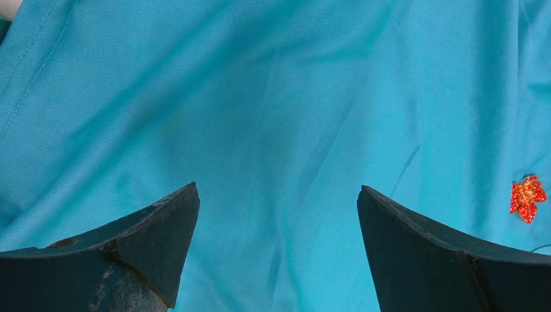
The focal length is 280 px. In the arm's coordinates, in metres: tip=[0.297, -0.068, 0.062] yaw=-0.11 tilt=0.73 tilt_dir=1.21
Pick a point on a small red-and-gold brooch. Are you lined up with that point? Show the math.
Small red-and-gold brooch: at (529, 194)
Where the gripper would land, going straight down: (261, 169)
Gap right in the picture ≈ 0.259 m
Gap up in the picture ≈ -0.035 m
Picture right, in the arm's axes = (cos(yaw), sin(yaw)) = (cos(-0.11), sin(-0.11)) = (0.994, -0.110)
Picture up, in the arm's axes = (-sin(yaw), cos(yaw)) = (0.110, 0.994)
Move = gap right * picture right + gap up * picture up = 0.259 * (0.994, -0.110) + (-0.035) * (0.110, 0.994) = (0.254, -0.063) m
New position = tip + move = (0.297, -0.068) + (0.254, -0.063) = (0.551, -0.131) m
Length of the move = sqrt(0.254^2 + (-0.063)^2) = 0.262 m
Lined up (within 0.02 m)? 0.262 >= 0.02, so no
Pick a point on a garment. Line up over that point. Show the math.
Garment: at (288, 101)
Where the gripper would land, going straight down: (261, 169)
Gap right in the picture ≈ 0.018 m
Gap up in the picture ≈ 0.047 m
Picture right, in the arm's axes = (cos(yaw), sin(yaw)) = (cos(-0.11), sin(-0.11)) = (0.994, -0.110)
Picture up, in the arm's axes = (-sin(yaw), cos(yaw)) = (0.110, 0.994)
Move = gap right * picture right + gap up * picture up = 0.018 * (0.994, -0.110) + 0.047 * (0.110, 0.994) = (0.023, 0.045) m
New position = tip + move = (0.297, -0.068) + (0.023, 0.045) = (0.320, -0.023) m
Length of the move = sqrt(0.023^2 + 0.045^2) = 0.051 m
Lined up to begin with (within 0.02 m)? 0.051 >= 0.02, so no
